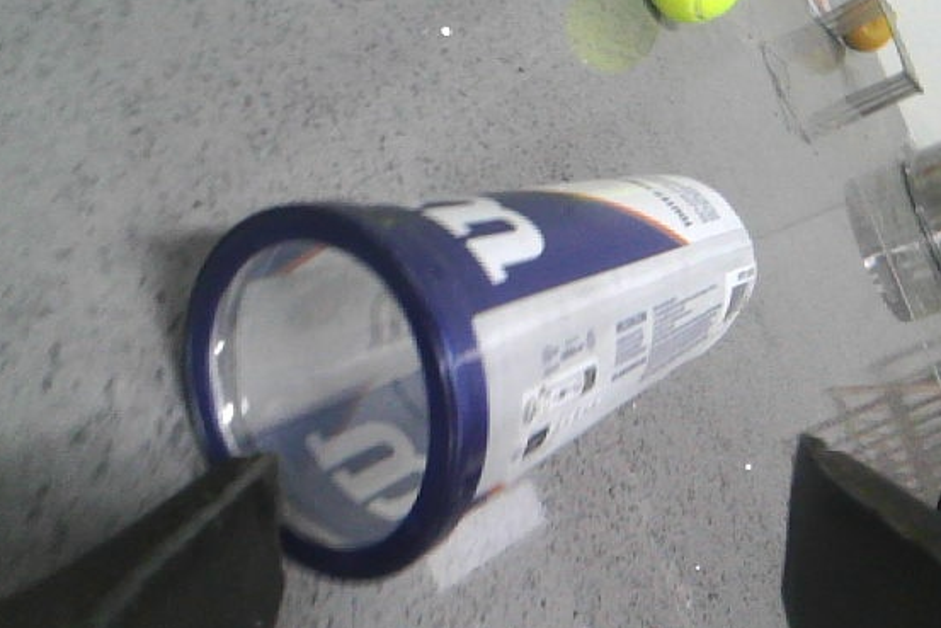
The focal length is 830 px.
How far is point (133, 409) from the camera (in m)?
0.18
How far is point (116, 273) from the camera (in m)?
0.19
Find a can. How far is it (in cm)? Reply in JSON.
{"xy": [393, 293], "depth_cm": 15.9}
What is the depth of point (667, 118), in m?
0.51
